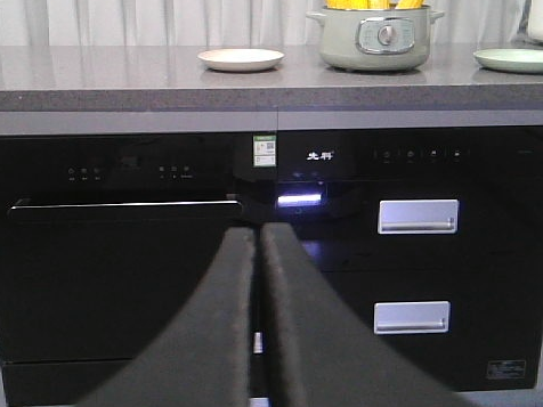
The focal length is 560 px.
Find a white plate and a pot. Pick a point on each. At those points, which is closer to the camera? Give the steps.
White plate: pixel (219, 59), depth: about 130.9 cm
Pot: pixel (362, 38), depth: about 114.7 cm
Depths: 114.7 < 130.9
Closer: pot
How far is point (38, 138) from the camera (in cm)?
107.8
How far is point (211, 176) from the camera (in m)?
1.118
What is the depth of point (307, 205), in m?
1.144
